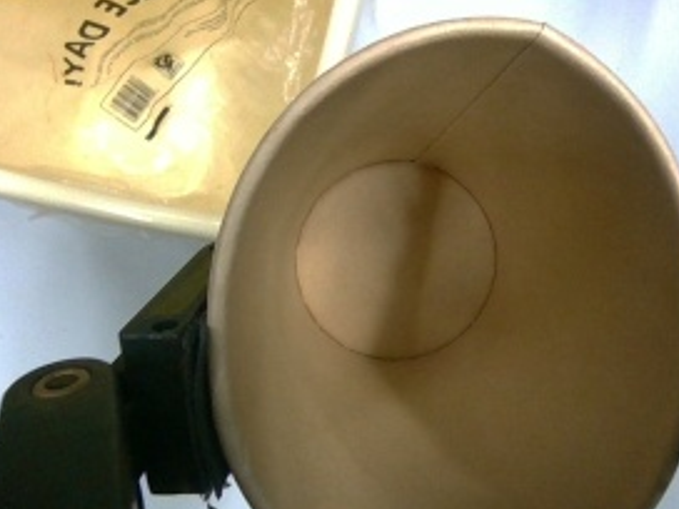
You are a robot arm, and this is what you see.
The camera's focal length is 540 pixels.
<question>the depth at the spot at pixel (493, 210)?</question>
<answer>about 12.2 centimetres</answer>
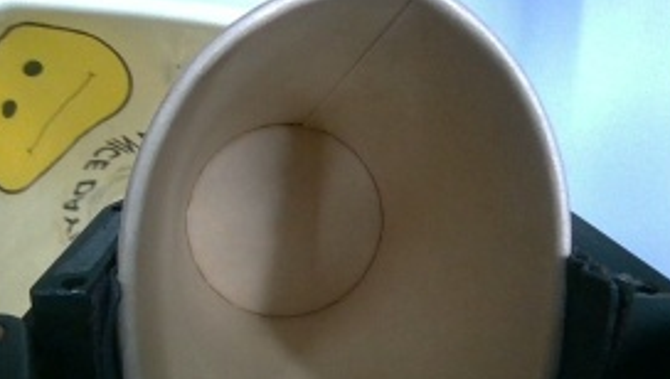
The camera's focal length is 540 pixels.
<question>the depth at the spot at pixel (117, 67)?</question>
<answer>about 22.9 centimetres</answer>
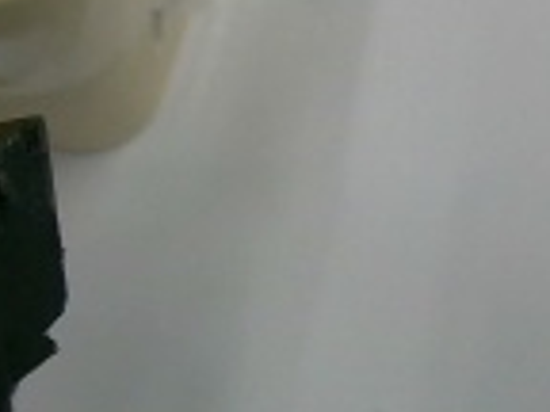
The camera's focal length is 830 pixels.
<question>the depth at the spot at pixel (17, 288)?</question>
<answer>about 8.4 centimetres</answer>
